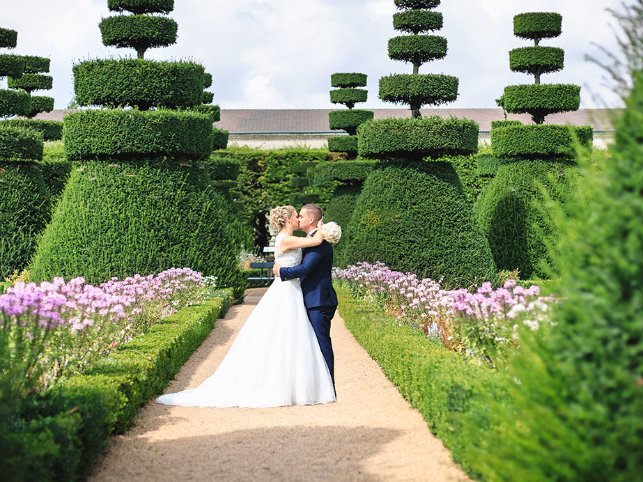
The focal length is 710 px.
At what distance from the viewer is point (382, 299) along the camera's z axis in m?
10.7

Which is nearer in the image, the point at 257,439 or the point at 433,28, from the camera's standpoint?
the point at 257,439

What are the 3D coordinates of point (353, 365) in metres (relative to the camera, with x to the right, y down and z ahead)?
(0.37, 1.45, 8.30)

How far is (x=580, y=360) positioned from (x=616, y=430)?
0.28 m

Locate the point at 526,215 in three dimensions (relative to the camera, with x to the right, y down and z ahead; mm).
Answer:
(4087, -509, 14326)

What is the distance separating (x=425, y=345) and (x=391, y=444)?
5.73 ft

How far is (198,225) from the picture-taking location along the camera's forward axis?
11.8 meters

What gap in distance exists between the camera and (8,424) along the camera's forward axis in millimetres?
3799

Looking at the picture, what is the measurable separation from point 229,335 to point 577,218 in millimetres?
7093

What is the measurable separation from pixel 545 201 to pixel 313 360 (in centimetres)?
855

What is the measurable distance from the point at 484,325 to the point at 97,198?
6.99 metres

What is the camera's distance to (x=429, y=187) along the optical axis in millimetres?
12026

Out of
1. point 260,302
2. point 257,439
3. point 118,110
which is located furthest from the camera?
point 118,110

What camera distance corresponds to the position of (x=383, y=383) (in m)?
7.34

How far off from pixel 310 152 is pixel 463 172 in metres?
5.99

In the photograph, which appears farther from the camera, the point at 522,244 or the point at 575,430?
the point at 522,244

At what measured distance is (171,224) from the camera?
1149 cm

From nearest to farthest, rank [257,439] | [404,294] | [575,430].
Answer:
[575,430], [257,439], [404,294]

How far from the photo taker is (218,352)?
29.6ft

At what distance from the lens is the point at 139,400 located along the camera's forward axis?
234 inches

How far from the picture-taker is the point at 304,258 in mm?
6639

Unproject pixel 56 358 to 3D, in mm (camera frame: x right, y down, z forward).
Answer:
(-2092, 925, 5533)

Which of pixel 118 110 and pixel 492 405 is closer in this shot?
pixel 492 405
